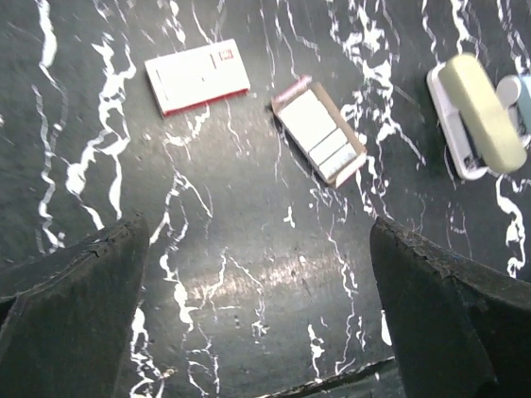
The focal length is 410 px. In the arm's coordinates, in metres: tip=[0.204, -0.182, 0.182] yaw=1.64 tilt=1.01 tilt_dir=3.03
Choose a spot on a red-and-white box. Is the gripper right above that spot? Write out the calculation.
Red-and-white box: pixel (197, 76)
Where the gripper would land: (201, 221)
Gap right in the image ≈ -0.007 m
Gap up in the image ≈ 0.105 m
Image right, in the arm's axes = (cos(yaw), sin(yaw)) = (cos(1.64), sin(1.64)) = (-0.069, 0.998)
Image up, in the arm's axes = (-sin(yaw), cos(yaw)) = (-0.998, -0.069)
Move = gap right × image right + gap up × image up = -0.007 × (-0.069, 0.998) + 0.105 × (-0.998, -0.069) = (-0.104, -0.014) m
New position = tip + move = (0.204, -0.182) + (-0.104, -0.014) = (0.100, -0.196) m
Distance to move = √((-0.104)² + (-0.014)²) = 0.105 m
Lined up (within 0.02 m)? 0.105 ≥ 0.02, so no
